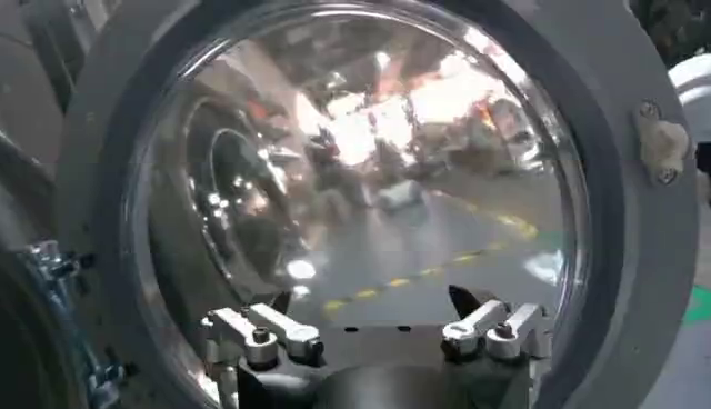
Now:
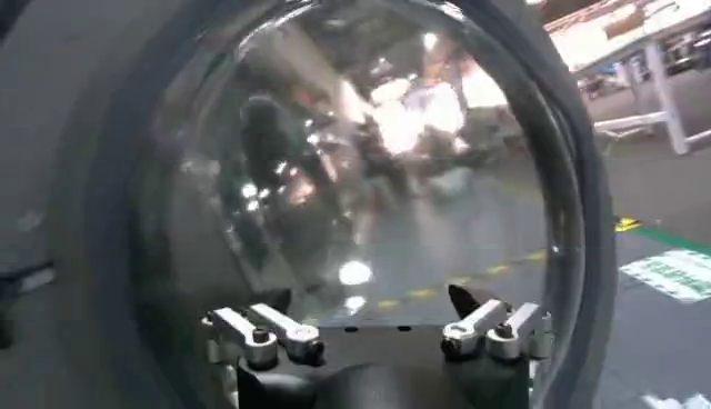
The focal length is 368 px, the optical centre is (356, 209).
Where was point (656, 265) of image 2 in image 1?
[548, 263]
